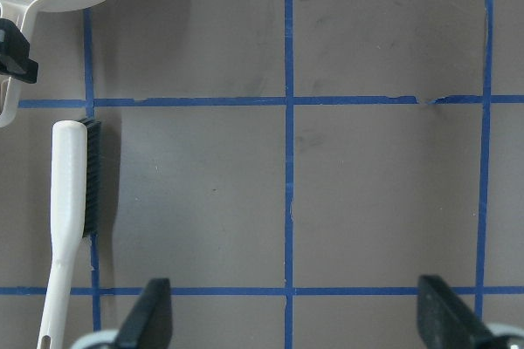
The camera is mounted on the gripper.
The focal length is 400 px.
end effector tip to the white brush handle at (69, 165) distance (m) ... 0.365
